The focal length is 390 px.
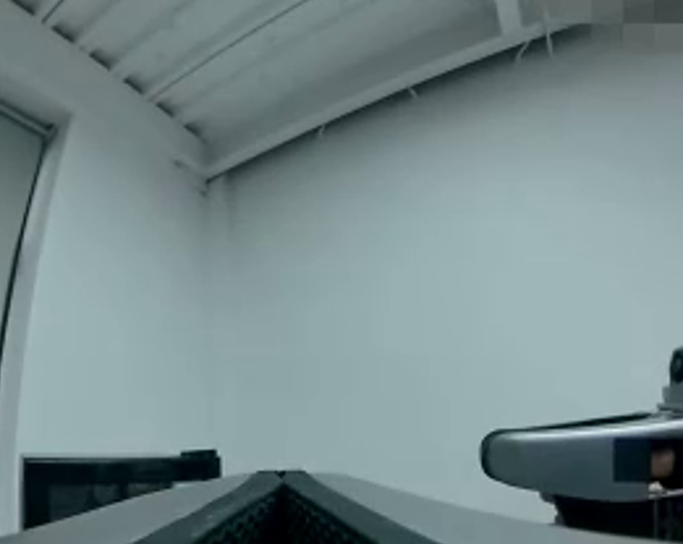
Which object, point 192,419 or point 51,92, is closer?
point 51,92

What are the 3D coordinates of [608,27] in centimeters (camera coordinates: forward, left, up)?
(167.6, -138.1, 121.4)

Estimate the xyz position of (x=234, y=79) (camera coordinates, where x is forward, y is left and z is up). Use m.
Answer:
(1.992, 0.565, 1.071)

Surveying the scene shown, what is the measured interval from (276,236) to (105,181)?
0.918 meters

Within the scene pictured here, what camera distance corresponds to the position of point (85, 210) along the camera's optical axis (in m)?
1.509

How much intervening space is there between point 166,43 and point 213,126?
638 millimetres

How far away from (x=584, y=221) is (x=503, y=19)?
39.12 inches

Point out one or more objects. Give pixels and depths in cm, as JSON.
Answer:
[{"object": "fridge", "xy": [116, 487], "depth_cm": 58.9}]

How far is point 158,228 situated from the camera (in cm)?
191.2

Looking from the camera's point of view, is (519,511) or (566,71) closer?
(519,511)

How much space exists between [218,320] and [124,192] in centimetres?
85.3

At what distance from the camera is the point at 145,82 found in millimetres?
1884

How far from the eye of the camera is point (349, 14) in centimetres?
172.6

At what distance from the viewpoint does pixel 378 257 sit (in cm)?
184.6

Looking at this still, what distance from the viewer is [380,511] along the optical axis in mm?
83

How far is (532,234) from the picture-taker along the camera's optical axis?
1.613 metres

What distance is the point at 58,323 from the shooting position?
128.9 centimetres

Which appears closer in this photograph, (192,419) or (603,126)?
(603,126)
